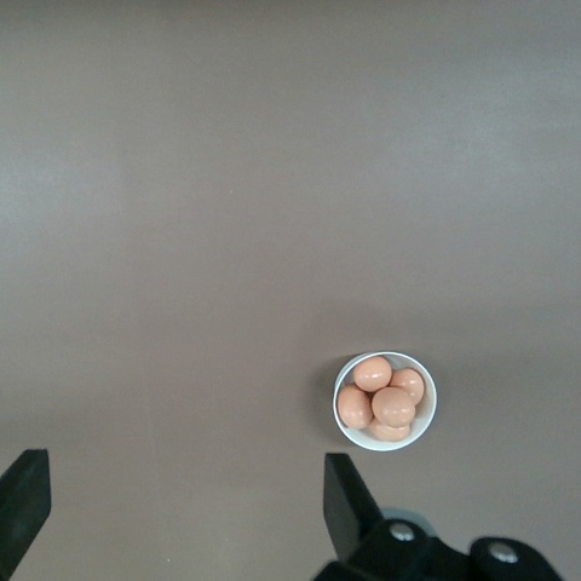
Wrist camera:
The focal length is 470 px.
Input: Along the gripper's pointing direction, would the orange-brown egg @ <392, 404> lie beyond a 60 cm advance? Answer yes or no.
Output: no
Input: To get my fingers lined up with the orange-brown egg @ <392, 404>, which way and how far do I move sideways? Round it.
Output: right: 20 cm
Input: How far forward of the tool tip is the brown egg @ <373, 372>, along the tool axis? Round it.
Output: around 35 cm
Input: Relative to where the hand is now, is the brown egg @ <373, 372> left or right?
Output: right
